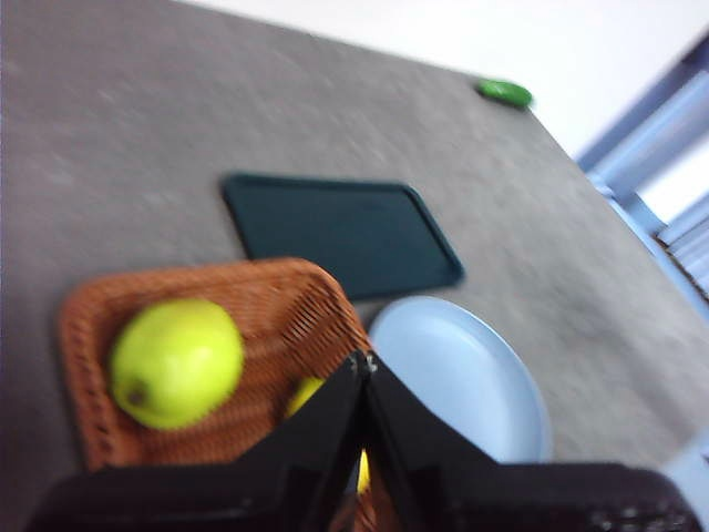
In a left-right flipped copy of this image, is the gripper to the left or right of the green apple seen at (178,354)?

left

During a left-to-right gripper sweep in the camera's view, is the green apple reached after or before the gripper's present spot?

before

